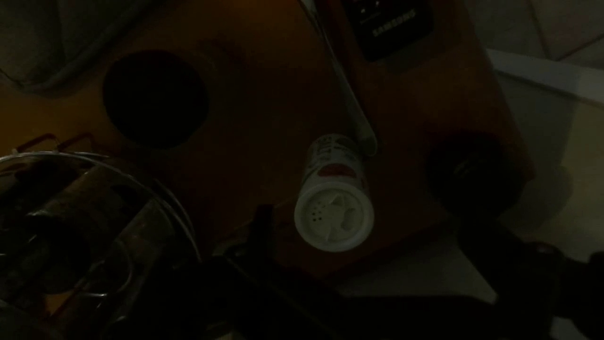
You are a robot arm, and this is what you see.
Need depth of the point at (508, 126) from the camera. roughly 24.8 cm
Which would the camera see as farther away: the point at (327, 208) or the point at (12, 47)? the point at (12, 47)
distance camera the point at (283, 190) roughly 28.1 cm
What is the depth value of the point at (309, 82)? roughly 24.2 cm
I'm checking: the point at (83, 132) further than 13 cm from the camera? yes
